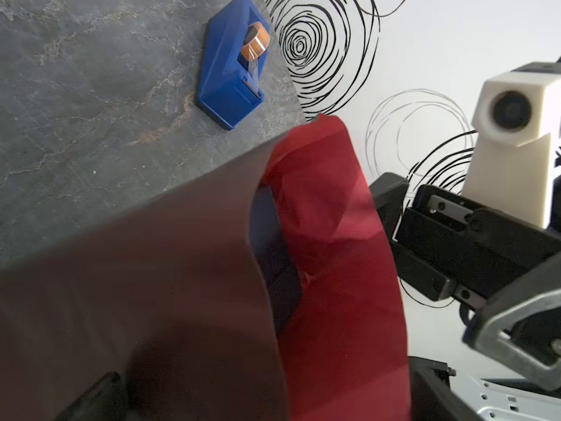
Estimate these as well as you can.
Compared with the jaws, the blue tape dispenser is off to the left.
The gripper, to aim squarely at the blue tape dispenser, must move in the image up.
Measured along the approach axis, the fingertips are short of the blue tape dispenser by 35.9 cm.
